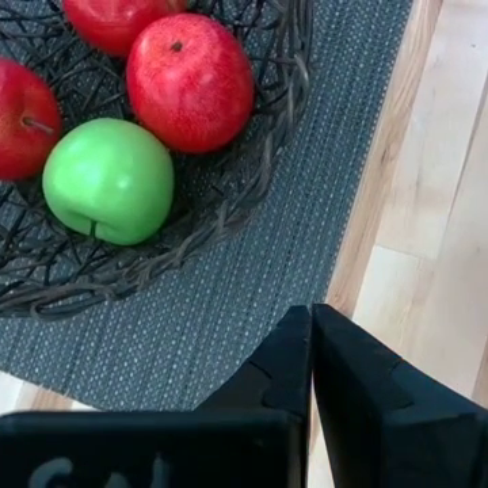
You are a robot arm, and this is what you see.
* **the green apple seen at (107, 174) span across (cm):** 7.5
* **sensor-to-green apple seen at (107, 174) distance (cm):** 25.2
